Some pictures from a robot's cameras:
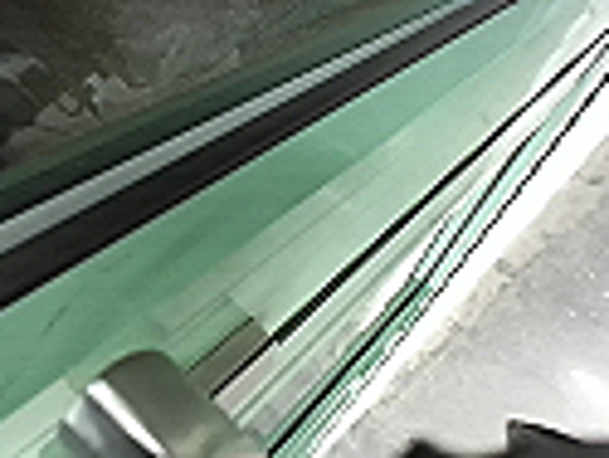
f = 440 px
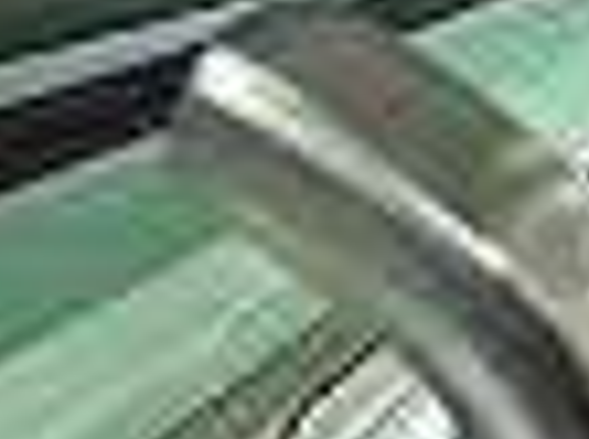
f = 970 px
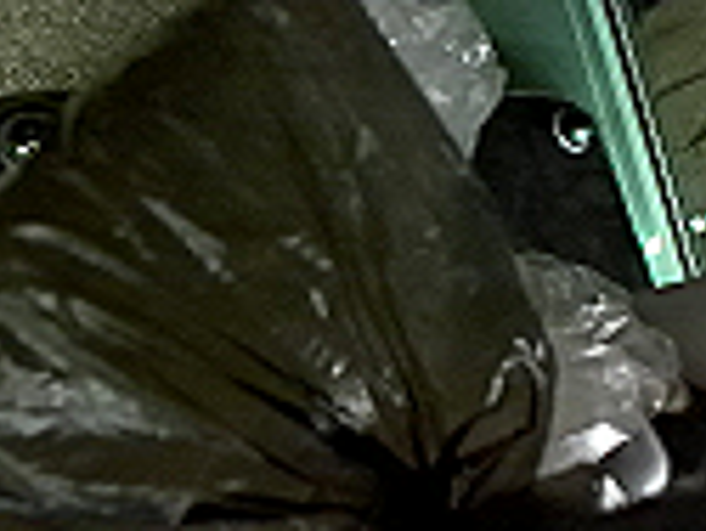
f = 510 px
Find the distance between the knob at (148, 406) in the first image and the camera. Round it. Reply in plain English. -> The knob at (148, 406) in the first image appears at a camera distance of 11 cm.
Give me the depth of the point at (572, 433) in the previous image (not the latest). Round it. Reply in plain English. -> In camera coordinates, the point at (572, 433) in the previous image (not the latest) has a depth of 10 cm.
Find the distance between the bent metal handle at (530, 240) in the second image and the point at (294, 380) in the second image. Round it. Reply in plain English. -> The distance separating the bent metal handle at (530, 240) in the second image and the point at (294, 380) in the second image is roughly 12 cm.
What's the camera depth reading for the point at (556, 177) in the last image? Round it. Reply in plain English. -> The scene depth at the point at (556, 177) in the last image is 57 cm.
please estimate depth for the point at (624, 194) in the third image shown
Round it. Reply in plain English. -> In camera coordinates, the point at (624, 194) in the third image shown has a depth of 62 cm.
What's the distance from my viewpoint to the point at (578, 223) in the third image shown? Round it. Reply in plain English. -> The point at (578, 223) in the third image shown has a depth from the camera of 57 cm.
